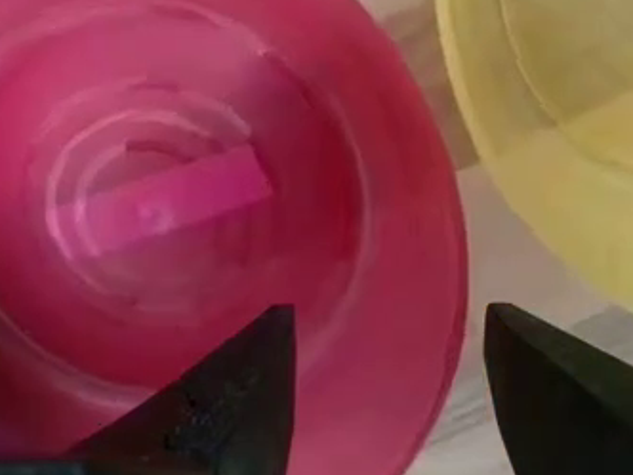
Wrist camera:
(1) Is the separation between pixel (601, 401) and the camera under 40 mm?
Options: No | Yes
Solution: No
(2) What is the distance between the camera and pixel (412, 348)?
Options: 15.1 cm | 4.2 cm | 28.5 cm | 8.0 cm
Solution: 15.1 cm
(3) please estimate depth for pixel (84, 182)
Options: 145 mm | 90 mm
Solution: 145 mm
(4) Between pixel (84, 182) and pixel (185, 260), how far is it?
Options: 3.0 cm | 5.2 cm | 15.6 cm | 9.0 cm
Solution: 3.0 cm
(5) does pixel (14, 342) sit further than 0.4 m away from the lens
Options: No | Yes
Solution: No
